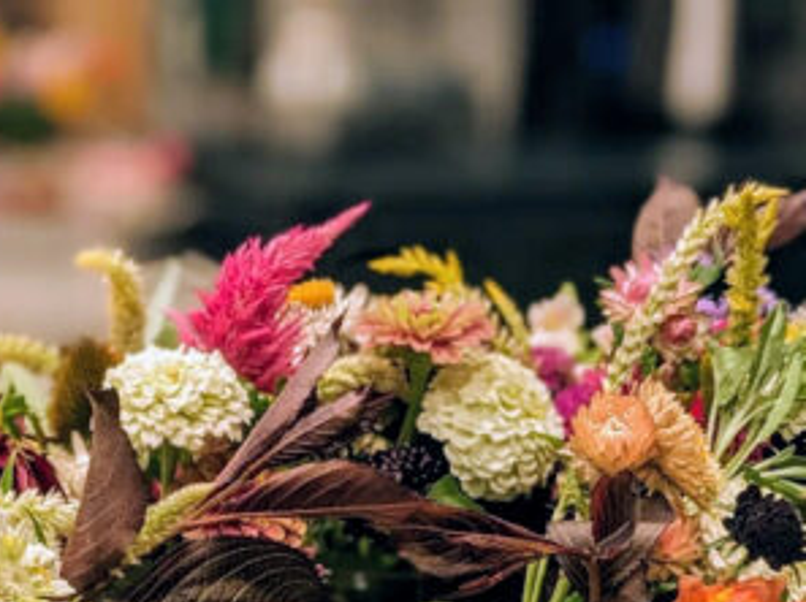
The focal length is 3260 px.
Prompt: As seen in the photo, which lies farther from the camera: the white pompom flower at (12, 565) or the pink celosia at (261, 299)?
Response: The pink celosia.

Prompt: What would you say the width of the pink celosia at (261, 299) is?
Response: 0.04 meters.

Prompt: Compute the norm of the vector from the dark purple leaf at (221, 595) to the pink celosia at (261, 299).
Response: 0.19 meters.

Prompt: depth from camera for the dark purple leaf at (221, 595)
Response: 1.34 meters.

